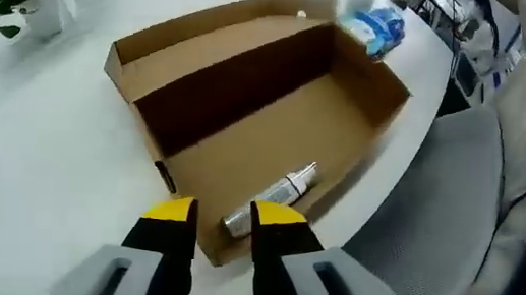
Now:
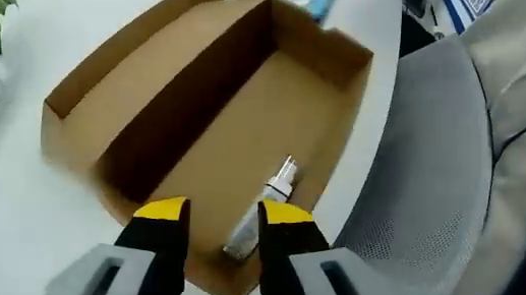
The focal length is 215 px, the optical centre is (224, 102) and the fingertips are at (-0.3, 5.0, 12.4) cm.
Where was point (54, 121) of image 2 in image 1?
[117, 62]
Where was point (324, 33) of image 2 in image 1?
[372, 64]
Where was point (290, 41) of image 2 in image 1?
[343, 69]
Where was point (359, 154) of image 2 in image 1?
[376, 184]
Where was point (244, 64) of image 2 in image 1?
[297, 75]
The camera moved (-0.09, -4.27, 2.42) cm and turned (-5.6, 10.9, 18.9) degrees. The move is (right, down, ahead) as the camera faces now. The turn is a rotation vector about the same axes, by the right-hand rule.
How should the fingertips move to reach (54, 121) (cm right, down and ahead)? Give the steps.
Same point in image 1: (117, 62)
Lens distortion: too large to triangulate
Depth: about 19.8 cm
Right of the camera: about -20.5 cm
Down from the camera: about 2.3 cm
Offset = (right, down, depth) - fingertips = (-20.5, 2.3, 19.8) - (-0.3, 5.0, 12.4) = (-20.2, -2.7, 7.4) cm
Between the fingers? no
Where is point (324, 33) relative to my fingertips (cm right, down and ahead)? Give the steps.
Same point in image 1: (372, 64)
Lens distortion: too large to triangulate
Depth: about 24.0 cm
Right of the camera: about 12.5 cm
Down from the camera: about -8.7 cm
Offset = (right, down, depth) - fingertips = (12.5, -8.7, 24.0) - (-0.3, 5.0, 12.4) = (12.8, -13.7, 11.6) cm
Between the fingers? no
